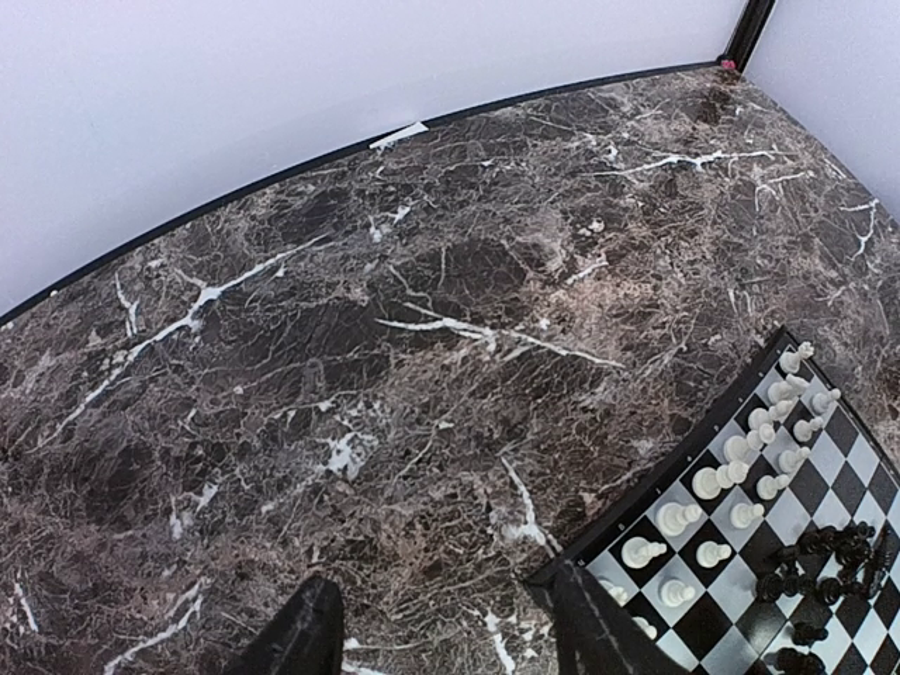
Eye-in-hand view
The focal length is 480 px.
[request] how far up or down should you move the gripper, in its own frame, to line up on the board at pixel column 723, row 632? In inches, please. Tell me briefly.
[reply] Move the gripper 6.2 in down.
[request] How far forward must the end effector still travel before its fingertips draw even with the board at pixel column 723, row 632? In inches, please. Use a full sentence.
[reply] Measured along the approach axis, the fingertips are short of the board at pixel column 723, row 632 by 2.5 in.
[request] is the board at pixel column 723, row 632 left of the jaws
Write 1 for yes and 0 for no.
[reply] 0
